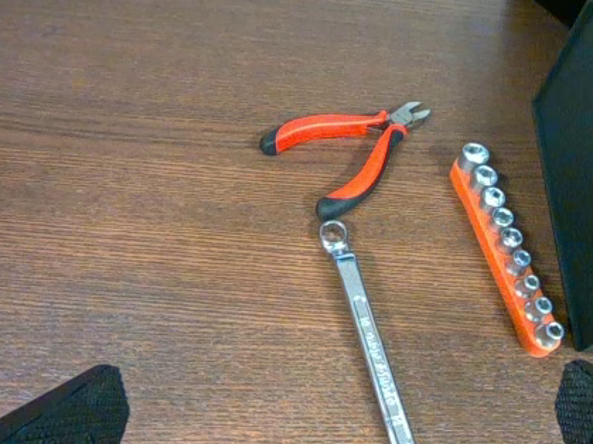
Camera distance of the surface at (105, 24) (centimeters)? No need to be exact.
35 cm
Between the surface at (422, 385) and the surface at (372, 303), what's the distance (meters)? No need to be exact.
0.05 m
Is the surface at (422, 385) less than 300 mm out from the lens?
yep
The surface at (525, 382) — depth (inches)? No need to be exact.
8 in
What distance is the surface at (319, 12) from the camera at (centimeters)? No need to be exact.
36 cm
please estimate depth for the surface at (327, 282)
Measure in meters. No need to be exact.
0.24 m
